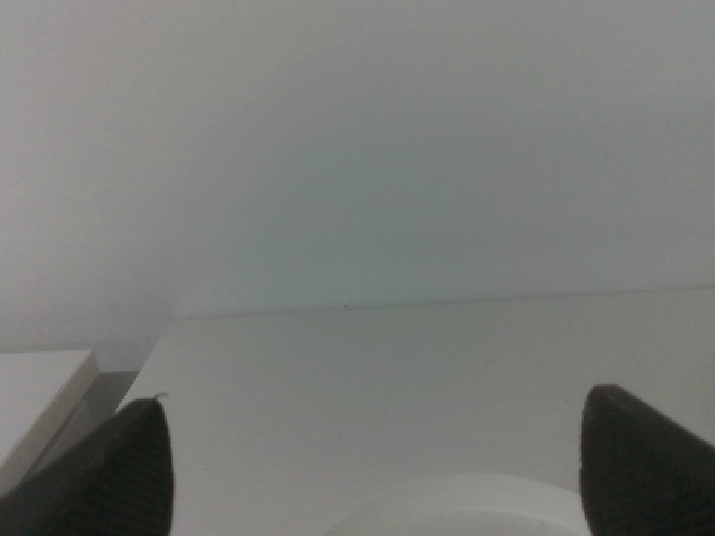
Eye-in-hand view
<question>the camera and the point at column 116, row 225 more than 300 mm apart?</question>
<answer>yes</answer>
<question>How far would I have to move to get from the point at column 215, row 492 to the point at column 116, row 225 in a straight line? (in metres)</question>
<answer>It comes to 0.315 m.</answer>
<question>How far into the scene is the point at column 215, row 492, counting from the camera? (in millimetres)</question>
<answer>Estimated at 424 mm.</answer>
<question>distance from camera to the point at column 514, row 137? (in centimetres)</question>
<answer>The camera is 60.3 cm from the point at column 514, row 137.</answer>
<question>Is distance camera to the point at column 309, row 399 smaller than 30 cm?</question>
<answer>no</answer>
